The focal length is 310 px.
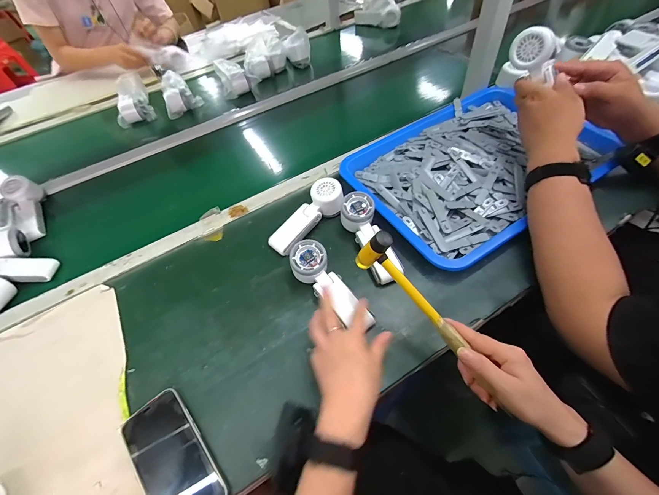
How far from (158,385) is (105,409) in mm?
72

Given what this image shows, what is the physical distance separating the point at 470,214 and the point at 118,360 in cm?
60.9

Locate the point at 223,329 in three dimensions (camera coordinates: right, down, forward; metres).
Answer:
(-0.165, 0.128, 0.479)

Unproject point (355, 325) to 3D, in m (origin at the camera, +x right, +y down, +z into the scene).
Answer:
(0.033, 0.098, 0.384)

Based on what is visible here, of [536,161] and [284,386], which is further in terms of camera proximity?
[536,161]

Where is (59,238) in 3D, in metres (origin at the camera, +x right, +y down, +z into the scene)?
(-0.557, -0.018, 0.631)

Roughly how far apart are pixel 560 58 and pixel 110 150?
1.741 metres

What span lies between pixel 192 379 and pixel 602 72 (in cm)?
78.0

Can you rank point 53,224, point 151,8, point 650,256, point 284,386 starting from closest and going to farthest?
point 284,386 → point 650,256 → point 53,224 → point 151,8

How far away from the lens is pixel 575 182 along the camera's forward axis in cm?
43.5

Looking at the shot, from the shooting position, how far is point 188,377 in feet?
1.444

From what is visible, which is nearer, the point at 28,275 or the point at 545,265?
the point at 545,265

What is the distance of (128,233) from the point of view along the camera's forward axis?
739mm

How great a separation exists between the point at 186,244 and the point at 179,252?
0.020 meters

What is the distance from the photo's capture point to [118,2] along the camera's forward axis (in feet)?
3.675

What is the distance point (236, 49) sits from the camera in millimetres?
1077

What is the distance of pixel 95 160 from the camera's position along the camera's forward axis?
141.3 centimetres

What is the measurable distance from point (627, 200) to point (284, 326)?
676 mm

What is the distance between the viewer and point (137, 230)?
2.492 ft

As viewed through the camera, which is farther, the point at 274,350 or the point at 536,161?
the point at 536,161

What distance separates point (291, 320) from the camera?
0.477 metres

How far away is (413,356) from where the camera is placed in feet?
1.430

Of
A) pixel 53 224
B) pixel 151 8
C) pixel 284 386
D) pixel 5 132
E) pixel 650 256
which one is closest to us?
pixel 284 386
